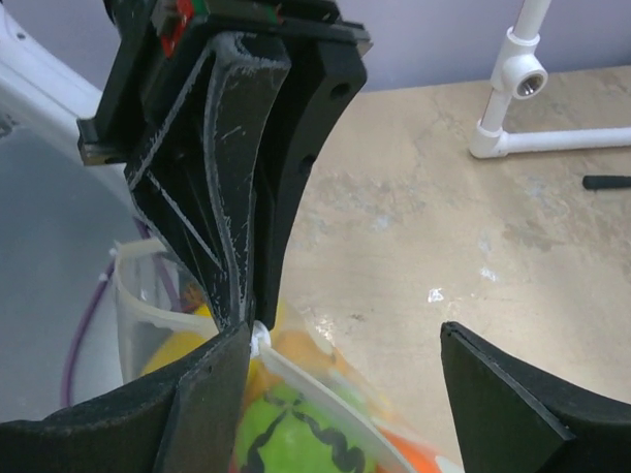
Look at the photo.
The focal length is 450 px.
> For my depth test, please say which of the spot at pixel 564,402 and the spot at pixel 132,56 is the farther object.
The spot at pixel 132,56, I'd say.
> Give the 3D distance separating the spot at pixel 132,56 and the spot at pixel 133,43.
About 0.4cm, straight-line.
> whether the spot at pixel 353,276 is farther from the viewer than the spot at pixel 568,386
Yes.
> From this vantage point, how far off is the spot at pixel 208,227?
18.1cm, roughly.
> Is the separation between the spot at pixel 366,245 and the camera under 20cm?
No.
